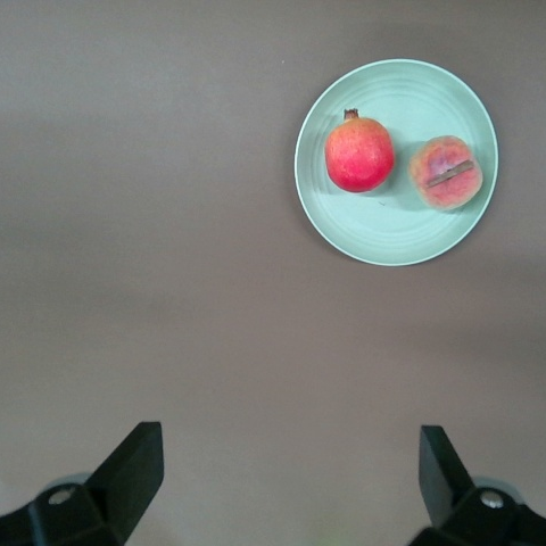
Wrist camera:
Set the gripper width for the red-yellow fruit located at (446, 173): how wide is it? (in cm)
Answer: 6.4 cm
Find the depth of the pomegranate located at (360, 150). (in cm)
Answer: 44.9 cm
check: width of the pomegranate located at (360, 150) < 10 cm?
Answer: yes
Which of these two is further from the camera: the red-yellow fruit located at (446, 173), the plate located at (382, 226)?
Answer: the plate
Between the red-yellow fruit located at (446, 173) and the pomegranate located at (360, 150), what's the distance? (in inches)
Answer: 3.6 in
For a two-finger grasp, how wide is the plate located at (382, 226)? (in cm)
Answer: 22.8 cm
